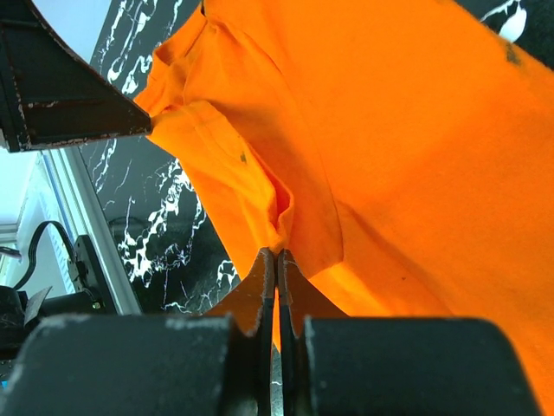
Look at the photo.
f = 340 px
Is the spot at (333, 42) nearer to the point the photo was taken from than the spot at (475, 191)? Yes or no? No
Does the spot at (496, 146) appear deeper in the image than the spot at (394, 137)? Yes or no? No
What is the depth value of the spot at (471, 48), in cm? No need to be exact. Around 16 centimetres
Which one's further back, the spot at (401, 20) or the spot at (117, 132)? The spot at (117, 132)
